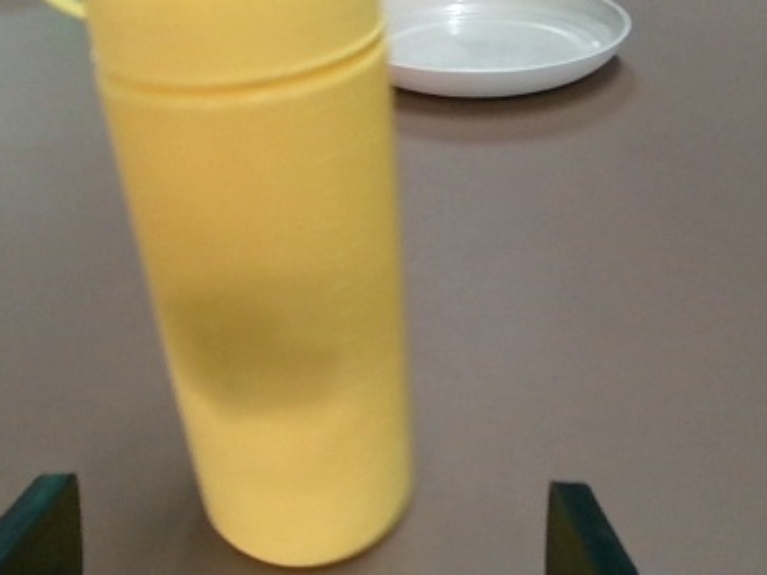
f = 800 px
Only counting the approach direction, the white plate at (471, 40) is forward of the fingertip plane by 16.3 inches.
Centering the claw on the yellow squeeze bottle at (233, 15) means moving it 0.5 inches left and 3.8 inches up.
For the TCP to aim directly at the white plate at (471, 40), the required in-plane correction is 3.3 inches right and 5.2 inches up.
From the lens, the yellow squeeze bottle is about 5.4 inches away.
